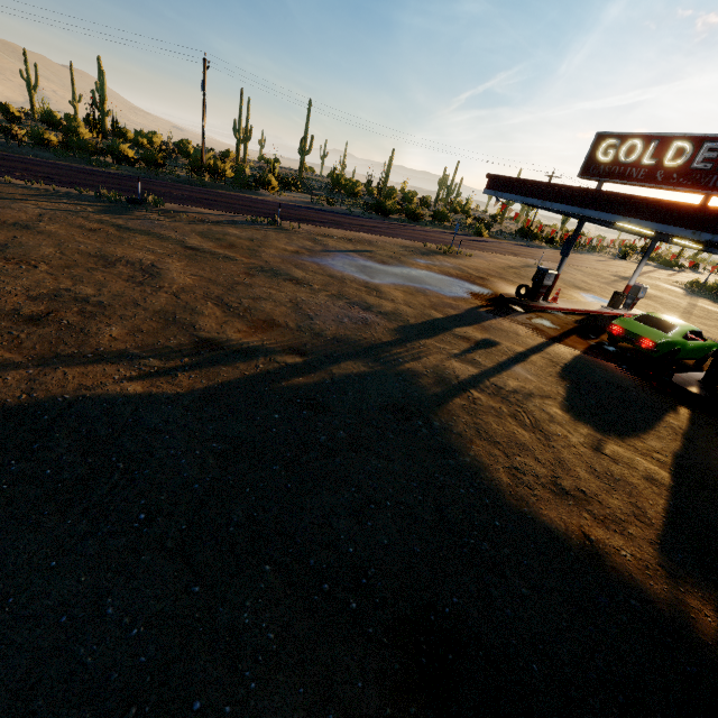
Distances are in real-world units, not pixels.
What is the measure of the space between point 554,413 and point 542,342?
16.0 feet

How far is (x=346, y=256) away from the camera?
16969 mm

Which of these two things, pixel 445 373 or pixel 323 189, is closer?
pixel 445 373

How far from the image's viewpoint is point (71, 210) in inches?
539

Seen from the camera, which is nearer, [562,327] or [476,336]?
[476,336]

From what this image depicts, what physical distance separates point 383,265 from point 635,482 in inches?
521

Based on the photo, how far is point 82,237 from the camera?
11469mm

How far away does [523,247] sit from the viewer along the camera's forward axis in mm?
37969

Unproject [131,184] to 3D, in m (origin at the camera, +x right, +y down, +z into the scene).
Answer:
(-13.06, -10.03, 20.64)

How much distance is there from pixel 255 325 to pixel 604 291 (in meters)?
26.2

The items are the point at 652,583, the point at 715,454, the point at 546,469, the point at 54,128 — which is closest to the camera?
the point at 652,583

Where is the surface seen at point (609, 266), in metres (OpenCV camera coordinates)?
(27.78, -10.26, 39.78)

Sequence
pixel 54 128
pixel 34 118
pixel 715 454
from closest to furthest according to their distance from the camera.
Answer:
pixel 715 454, pixel 54 128, pixel 34 118

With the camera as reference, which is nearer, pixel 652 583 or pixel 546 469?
pixel 652 583

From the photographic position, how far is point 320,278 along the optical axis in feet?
42.7

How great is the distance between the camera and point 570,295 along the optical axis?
21.3 meters

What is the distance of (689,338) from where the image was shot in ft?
44.9

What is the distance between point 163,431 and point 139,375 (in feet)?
5.21

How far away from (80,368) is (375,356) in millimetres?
5596

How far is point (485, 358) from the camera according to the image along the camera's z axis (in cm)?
977

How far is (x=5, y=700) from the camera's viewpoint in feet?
8.28

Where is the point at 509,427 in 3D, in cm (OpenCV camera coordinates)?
(295, 135, 702)

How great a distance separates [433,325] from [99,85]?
55533mm
